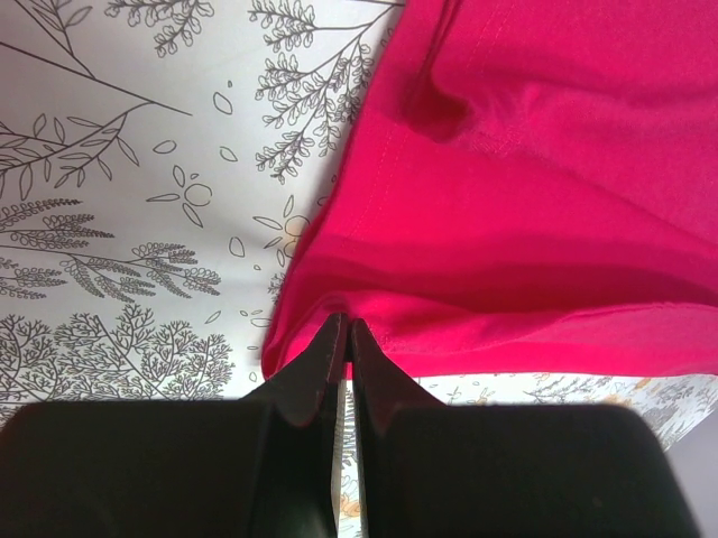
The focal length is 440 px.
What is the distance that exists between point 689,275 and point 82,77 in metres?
0.350

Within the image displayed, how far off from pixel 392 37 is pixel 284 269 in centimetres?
8.7

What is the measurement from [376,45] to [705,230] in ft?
0.849

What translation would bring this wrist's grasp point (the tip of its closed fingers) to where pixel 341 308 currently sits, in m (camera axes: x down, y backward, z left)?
(-0.003, -0.036, 0.002)

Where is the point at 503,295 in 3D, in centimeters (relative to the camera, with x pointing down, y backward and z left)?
(1.2, -23.1, -8.1)

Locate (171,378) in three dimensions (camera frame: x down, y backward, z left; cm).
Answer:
(4.2, -17.7, 7.2)

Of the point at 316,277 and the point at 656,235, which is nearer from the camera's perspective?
the point at 316,277

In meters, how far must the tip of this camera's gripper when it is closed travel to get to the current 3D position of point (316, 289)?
0.035

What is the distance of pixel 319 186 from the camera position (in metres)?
0.153

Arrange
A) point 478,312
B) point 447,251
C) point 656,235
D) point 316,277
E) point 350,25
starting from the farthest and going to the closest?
1. point 656,235
2. point 478,312
3. point 447,251
4. point 316,277
5. point 350,25

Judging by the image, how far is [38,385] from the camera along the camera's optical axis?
154 mm

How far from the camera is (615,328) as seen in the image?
0.288 m

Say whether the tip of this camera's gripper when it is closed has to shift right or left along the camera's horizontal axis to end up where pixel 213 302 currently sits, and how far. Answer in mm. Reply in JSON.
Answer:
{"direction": "left", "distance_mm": 49}

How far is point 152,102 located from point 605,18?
0.510 ft

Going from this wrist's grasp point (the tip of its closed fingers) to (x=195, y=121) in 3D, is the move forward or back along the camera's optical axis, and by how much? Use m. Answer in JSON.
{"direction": "back", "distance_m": 0.025}

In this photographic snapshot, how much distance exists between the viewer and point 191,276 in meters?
0.153

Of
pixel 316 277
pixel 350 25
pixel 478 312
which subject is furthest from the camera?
pixel 478 312

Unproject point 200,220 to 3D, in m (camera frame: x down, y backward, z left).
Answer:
(-0.017, -0.143, 0.049)

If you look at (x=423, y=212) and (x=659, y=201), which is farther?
(x=659, y=201)

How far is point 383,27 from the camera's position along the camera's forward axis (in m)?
0.130

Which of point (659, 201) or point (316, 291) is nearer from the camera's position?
point (316, 291)

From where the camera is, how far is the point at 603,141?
183 millimetres

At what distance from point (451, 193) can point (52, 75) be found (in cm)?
13.5

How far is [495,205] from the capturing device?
19.2 cm

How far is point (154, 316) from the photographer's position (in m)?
0.156

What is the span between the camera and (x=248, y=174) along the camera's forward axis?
140 millimetres

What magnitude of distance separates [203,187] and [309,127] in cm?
3.8
